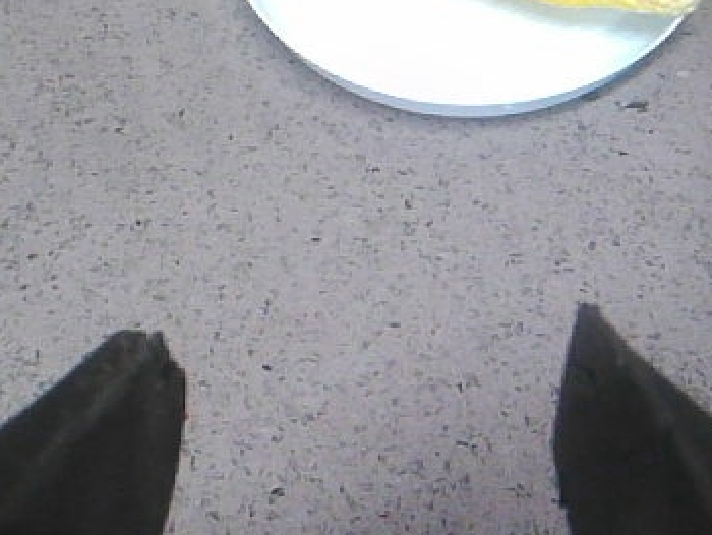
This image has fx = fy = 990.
Depth to pixel (x=334, y=110), please. Report lengths in cm. Leave out the unit.
=> 35.3
Tell me how far into the scene pixel (x=245, y=338) sits, measured from the camera. Report lengths in cm. Leave out the unit.
=> 31.4
distance camera pixel (x=289, y=420)
Report lengths in cm. Leave out the unit.
=> 30.1
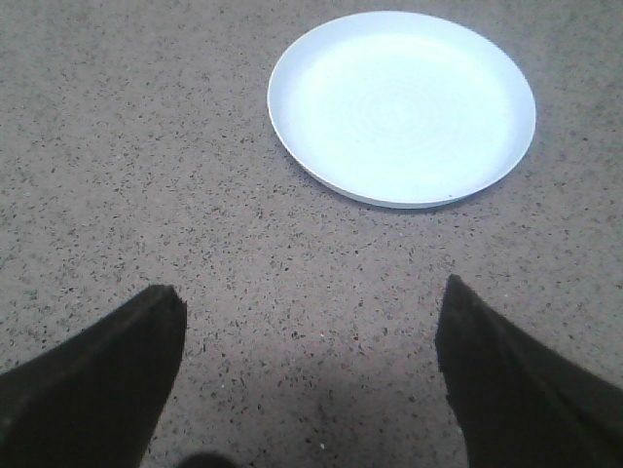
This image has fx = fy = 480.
Depth to pixel (x=16, y=137), please. Report lengths in cm. Leave out the unit.
=> 33.5
Tell me how far into the scene pixel (x=397, y=152) sits, measured from the camera. Report lengths in cm. Leave out the unit.
=> 33.0
distance camera pixel (x=121, y=178)
Report lengths in cm. Leave out the unit.
=> 31.6
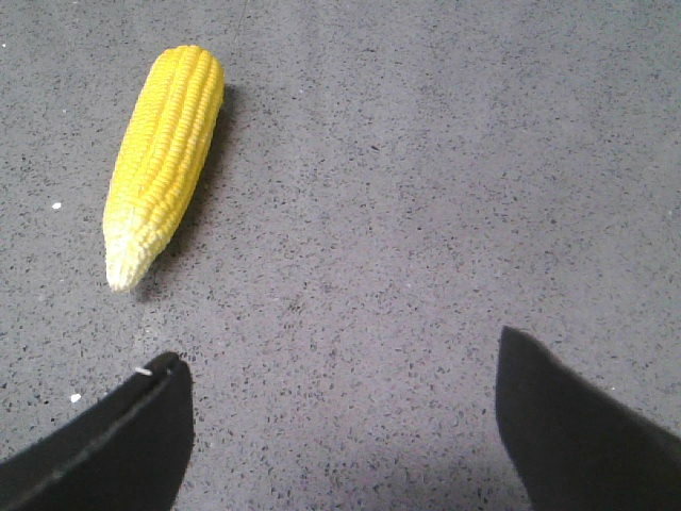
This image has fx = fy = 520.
Depth to pixel (x=381, y=294), please. Report lengths in cm. Leave out the unit.
=> 29.8
Tell me how far into the scene pixel (x=17, y=400) sits, measured from the camera. Report lengths in cm. Leave out the unit.
=> 26.8
distance camera pixel (x=339, y=112)
Report lengths in cm. Leave out the unit.
=> 38.6
